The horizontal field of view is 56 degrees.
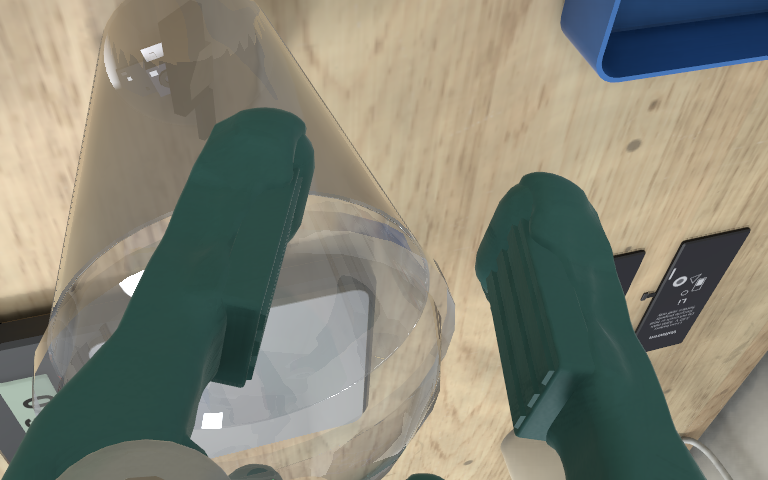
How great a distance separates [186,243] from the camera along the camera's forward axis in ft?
0.305

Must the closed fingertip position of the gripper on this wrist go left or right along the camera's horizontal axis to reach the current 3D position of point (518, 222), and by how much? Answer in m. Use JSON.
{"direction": "right", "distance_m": 0.019}

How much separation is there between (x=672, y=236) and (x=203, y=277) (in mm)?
369

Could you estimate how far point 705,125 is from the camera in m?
0.344

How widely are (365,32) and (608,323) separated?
175mm

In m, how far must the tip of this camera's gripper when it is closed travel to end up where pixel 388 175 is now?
0.184

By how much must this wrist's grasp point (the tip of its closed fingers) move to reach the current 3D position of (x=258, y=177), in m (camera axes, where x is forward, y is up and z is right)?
(-0.020, 0.002, -0.020)

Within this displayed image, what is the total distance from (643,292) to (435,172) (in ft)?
0.653

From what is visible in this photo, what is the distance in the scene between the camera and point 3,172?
9.81 inches

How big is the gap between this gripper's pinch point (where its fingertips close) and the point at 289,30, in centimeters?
13.9

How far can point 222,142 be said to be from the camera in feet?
0.344

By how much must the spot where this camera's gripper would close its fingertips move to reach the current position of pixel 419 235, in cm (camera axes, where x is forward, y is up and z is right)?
(21.8, -0.5, 1.4)

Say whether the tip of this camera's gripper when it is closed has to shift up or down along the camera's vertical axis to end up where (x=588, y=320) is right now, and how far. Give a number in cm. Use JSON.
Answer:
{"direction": "down", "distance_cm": 1.8}

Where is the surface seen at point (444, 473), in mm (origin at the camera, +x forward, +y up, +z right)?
(559, -179, 46)

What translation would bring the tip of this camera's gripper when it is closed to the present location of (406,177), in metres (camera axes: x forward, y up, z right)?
(0.187, 0.020, 0.007)

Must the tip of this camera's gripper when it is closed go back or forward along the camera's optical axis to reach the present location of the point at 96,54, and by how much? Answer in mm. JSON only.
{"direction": "forward", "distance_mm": 105}

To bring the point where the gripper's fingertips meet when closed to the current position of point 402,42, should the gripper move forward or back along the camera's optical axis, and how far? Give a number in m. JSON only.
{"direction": "forward", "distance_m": 0.136}

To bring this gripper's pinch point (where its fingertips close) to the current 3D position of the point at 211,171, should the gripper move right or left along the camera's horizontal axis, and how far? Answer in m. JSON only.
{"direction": "left", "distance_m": 0.027}

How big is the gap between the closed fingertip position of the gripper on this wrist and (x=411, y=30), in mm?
150

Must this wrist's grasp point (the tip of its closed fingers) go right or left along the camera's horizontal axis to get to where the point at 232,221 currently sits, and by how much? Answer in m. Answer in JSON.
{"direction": "left", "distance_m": 0.023}
